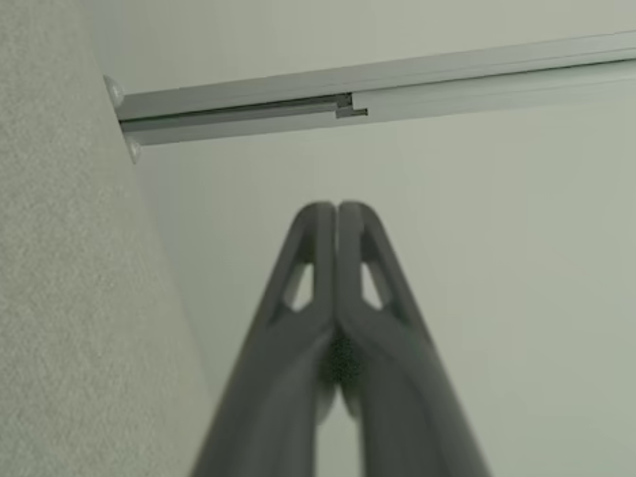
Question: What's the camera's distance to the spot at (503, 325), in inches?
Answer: 33.1

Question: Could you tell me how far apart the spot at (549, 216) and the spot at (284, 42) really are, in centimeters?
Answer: 35.8

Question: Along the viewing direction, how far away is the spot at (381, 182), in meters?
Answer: 0.761

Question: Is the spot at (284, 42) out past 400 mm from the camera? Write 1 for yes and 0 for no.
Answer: 1

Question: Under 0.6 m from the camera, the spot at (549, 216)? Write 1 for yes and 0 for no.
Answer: 0

